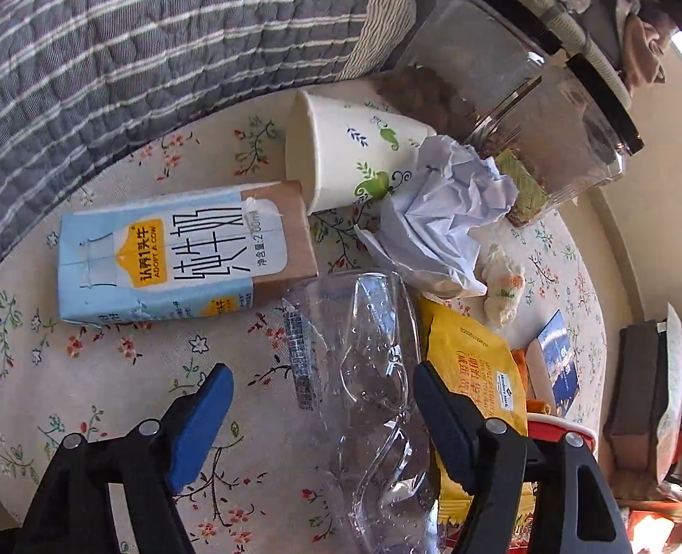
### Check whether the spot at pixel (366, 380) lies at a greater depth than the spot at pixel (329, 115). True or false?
false

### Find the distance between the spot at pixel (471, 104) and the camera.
approx. 19.9 centimetres

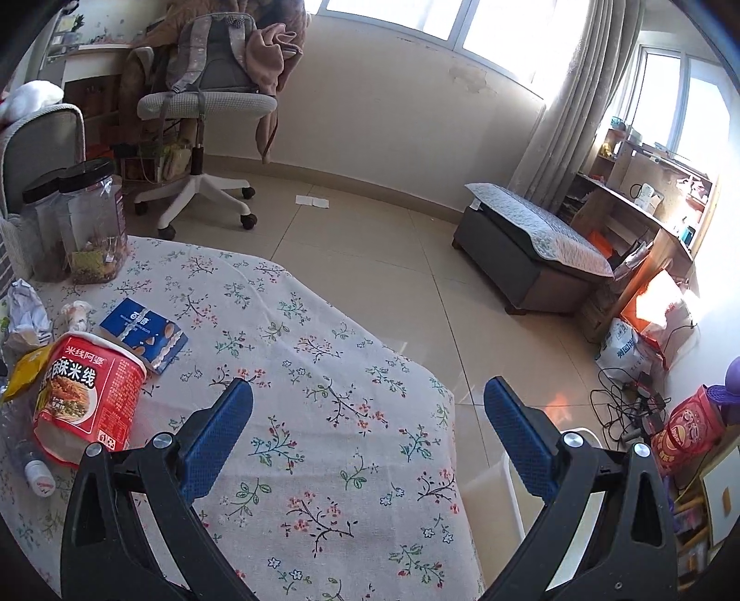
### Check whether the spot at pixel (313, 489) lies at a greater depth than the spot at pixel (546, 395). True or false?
false

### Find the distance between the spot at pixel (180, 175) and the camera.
approx. 123.6 centimetres

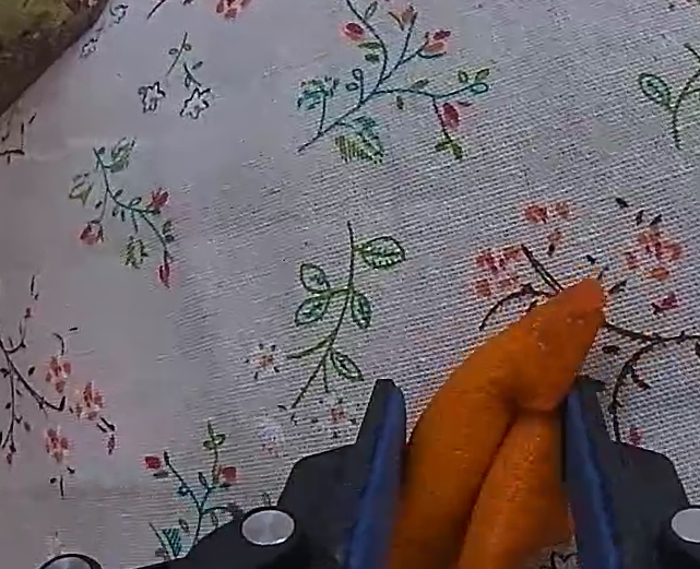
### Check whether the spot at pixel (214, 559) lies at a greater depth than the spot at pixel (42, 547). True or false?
false

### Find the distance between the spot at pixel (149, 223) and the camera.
approx. 17.1 centimetres

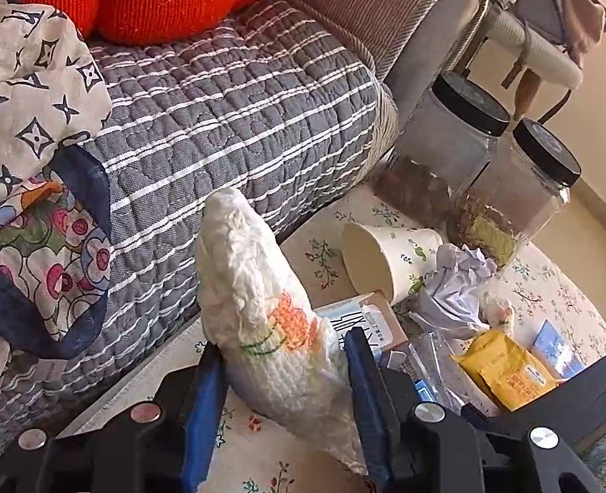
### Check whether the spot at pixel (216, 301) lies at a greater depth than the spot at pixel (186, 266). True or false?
false

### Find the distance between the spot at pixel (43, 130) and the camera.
approx. 12.8 centimetres

